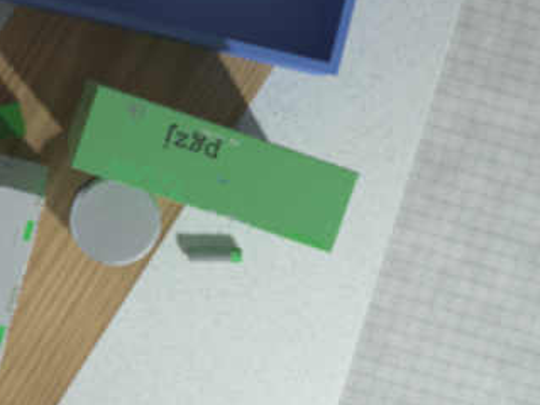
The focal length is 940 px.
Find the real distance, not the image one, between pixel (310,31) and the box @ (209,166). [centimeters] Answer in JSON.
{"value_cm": 32.2}
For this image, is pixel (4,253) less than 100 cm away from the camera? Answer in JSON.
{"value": true}
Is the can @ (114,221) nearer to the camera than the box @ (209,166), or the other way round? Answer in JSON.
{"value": "box"}
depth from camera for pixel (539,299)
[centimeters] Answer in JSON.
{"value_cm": 182.8}
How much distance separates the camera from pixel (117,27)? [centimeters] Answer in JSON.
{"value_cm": 86.1}
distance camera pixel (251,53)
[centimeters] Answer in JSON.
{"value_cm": 82.7}
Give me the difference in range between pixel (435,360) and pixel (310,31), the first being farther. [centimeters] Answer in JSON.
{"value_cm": 89.4}
